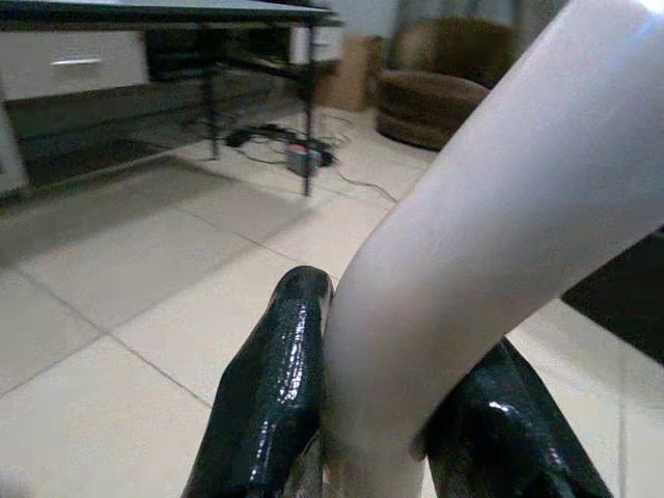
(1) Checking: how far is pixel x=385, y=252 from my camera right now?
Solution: About 6.0 centimetres.
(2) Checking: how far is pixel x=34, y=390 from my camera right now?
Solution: About 79.4 centimetres.
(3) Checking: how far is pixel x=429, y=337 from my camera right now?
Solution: About 5.7 centimetres.
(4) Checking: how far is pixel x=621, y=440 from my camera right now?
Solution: About 78.7 centimetres.
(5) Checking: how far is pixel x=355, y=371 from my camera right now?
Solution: About 6.2 centimetres.
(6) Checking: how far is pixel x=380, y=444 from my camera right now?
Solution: About 6.7 centimetres.
